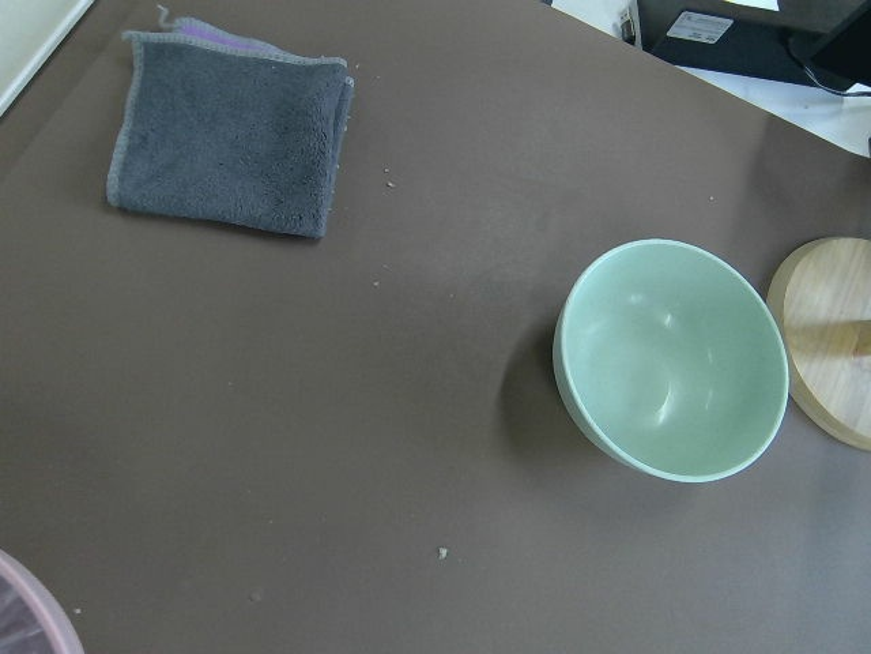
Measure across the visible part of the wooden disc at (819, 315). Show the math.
Physical size ≈ 12.9 cm
Edges: (819, 240), (819, 425)
Size in the image = 425 − 240 = 185 px
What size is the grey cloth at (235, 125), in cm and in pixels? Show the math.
Physical size ≈ 12.6 cm
Edges: (125, 109), (341, 141)
Size in the image = √((341 − 125)² + (141 − 109)²) = 218 px
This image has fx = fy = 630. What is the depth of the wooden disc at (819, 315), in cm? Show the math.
Depth = focal length × physical size ÷ size in the image = 630 × 12.9 ÷ 185 = 43.9 cm
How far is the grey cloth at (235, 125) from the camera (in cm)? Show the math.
Depth = focal length × physical size ÷ size in the image = 630 × 12.6 ÷ 218 = 36.4 cm
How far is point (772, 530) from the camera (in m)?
0.384
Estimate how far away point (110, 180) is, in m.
0.349
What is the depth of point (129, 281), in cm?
34.9
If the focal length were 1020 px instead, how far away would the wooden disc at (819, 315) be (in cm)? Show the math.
Depth = focal length × physical size ÷ size in the image = 1020 × 12.9 ÷ 185 = 71.1 cm
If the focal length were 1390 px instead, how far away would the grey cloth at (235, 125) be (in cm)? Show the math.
Depth = focal length × physical size ÷ size in the image = 1390 × 12.6 ÷ 218 = 80.3 cm
